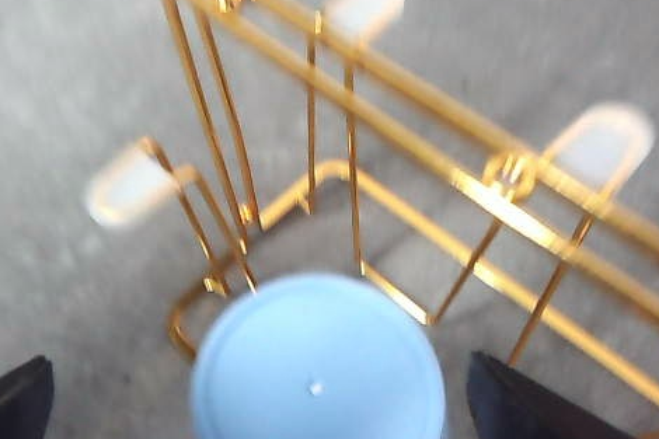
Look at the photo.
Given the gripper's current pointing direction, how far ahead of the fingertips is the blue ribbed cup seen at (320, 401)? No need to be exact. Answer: 1 centimetre
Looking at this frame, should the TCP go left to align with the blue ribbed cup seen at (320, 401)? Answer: no
